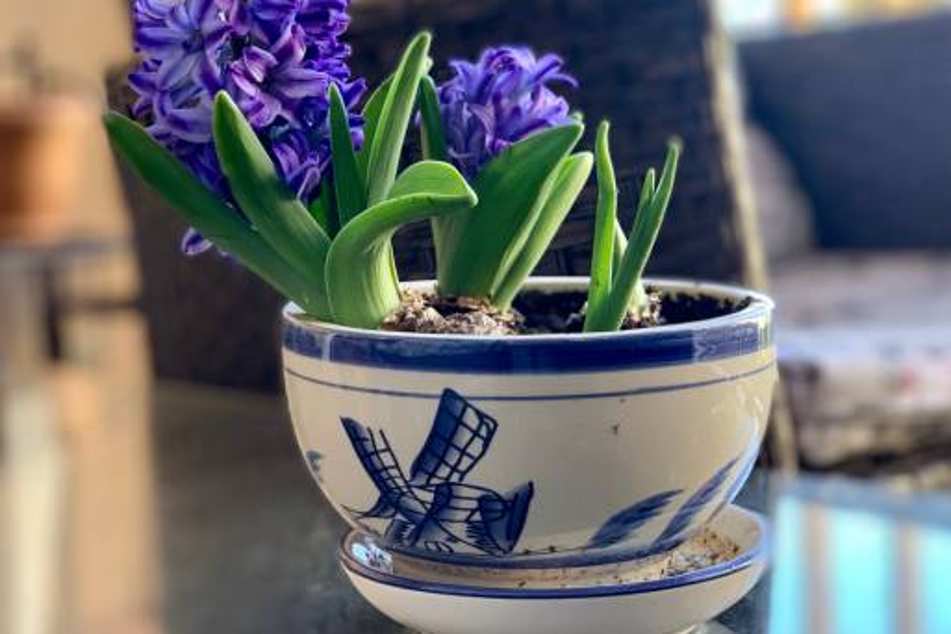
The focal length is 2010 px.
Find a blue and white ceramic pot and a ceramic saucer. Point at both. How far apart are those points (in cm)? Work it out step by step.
Blue and white ceramic pot: at (532, 431), depth ≈ 64.0 cm
Ceramic saucer: at (566, 595), depth ≈ 65.8 cm
Difference across the image ≈ 5.7 cm
Depth difference = 65.8 − 64.0 = 1.8 cm
Straight-line distance = √(difference across the image² + depth difference²) = √(5.7² + 1.8²) = 6.0 cm
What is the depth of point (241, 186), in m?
0.649
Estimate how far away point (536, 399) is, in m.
0.636
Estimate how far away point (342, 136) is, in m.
0.662
